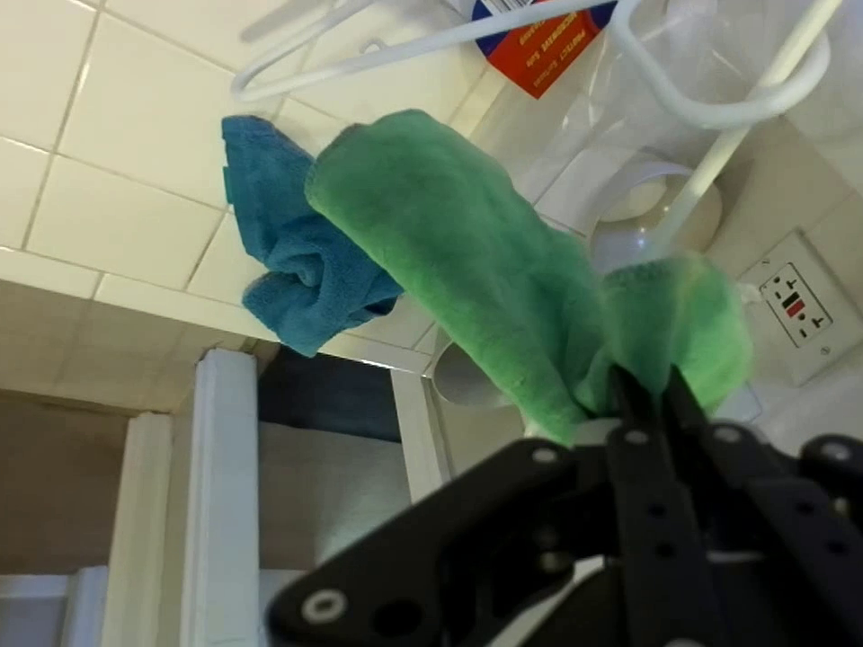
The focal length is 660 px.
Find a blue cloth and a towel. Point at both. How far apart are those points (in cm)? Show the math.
Blue cloth: pixel (301, 242), depth ≈ 52.6 cm
Towel: pixel (481, 242), depth ≈ 18.1 cm
Offset across the image ≈ 17.5 cm
Depth offset = 52.6 - 18.1 = 34.5 cm
Straight-line distance = √(offset across the image² + depth offset²) = √(17.5² + 34.5²) = 38.7 cm
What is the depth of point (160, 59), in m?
0.429
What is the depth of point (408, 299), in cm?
65.5
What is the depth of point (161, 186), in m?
0.498
